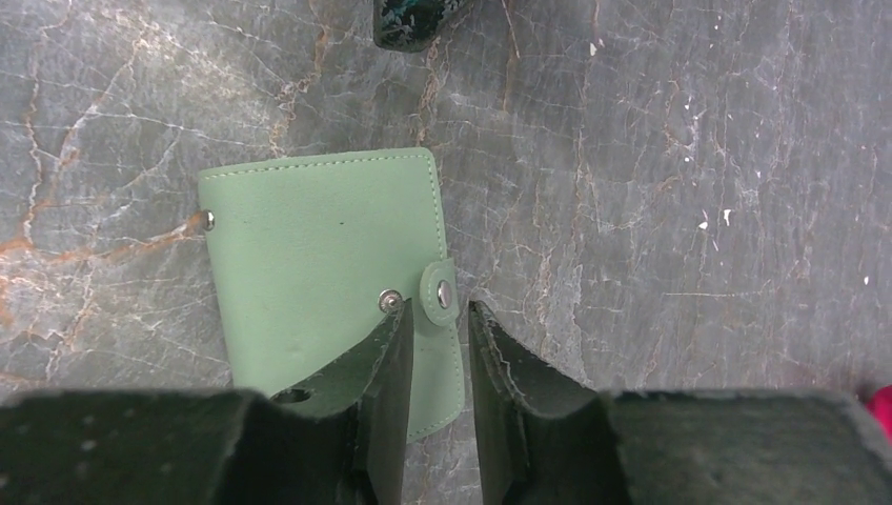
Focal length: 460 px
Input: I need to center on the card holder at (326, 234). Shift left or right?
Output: left
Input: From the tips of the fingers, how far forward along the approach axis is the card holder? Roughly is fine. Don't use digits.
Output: two centimetres
